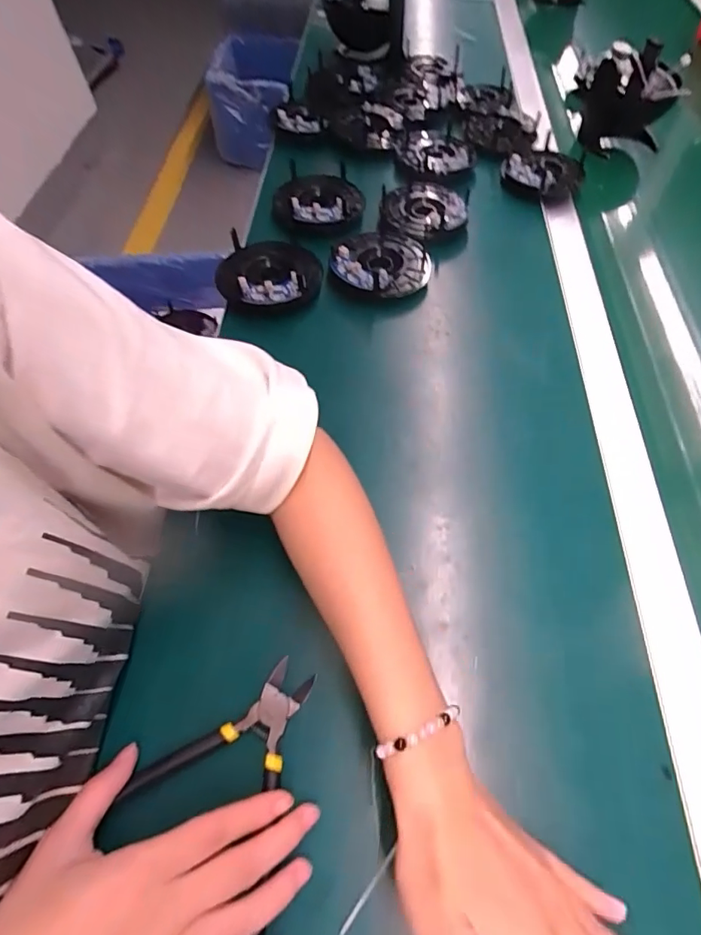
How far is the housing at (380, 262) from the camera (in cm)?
49.6
